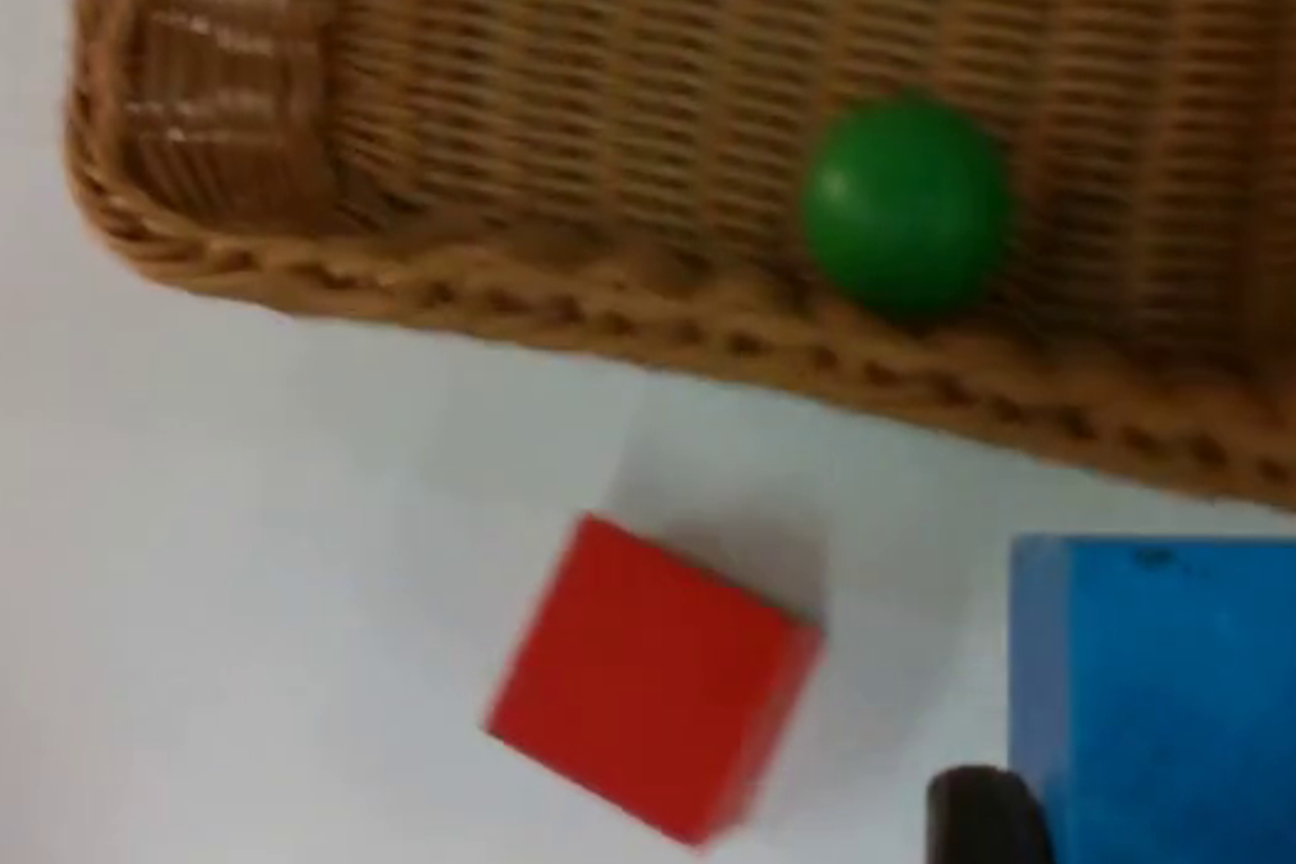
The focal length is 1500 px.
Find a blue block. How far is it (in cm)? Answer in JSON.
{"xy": [1284, 773], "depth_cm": 10.1}
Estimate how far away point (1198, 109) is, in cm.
33.1
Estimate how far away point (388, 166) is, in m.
0.359
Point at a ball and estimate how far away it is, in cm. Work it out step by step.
Location: (904, 206)
Edges: (873, 313), (944, 102)
Apparent span = sqrt((944 - 873)^2 + (313 - 102)^2) = 223 px
True span ≈ 4.5 cm
Distance from the camera = focal length * true span / apparent span = 1500 * 4.5 / 223 = 30.3 cm
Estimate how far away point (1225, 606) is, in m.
0.103
